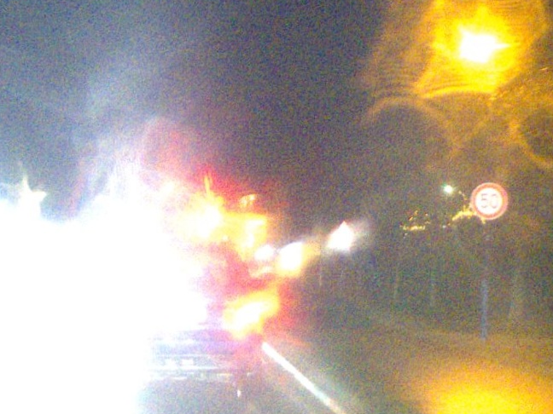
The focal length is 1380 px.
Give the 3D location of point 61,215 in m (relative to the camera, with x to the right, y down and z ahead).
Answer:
(-2.14, 0.08, 13.58)

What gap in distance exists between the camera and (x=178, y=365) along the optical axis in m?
13.6

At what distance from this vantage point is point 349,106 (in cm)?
6455

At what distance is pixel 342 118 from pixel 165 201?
167 ft

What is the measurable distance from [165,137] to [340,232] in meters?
50.8

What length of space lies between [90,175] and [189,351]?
6.35 ft

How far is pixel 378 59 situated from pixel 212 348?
11.3m

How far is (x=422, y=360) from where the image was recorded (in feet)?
79.0

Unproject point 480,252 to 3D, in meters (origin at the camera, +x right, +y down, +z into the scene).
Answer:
(3.50, 0.76, 24.03)

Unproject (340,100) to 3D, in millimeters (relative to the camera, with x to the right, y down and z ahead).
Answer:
(2923, -4665, 64435)

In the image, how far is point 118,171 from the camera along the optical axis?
13595 millimetres

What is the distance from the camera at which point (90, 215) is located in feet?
44.6

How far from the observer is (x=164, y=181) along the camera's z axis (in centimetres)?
1383

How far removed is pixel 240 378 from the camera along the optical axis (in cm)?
1377

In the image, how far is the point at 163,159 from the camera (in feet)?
45.1

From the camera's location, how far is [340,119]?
64.4 m
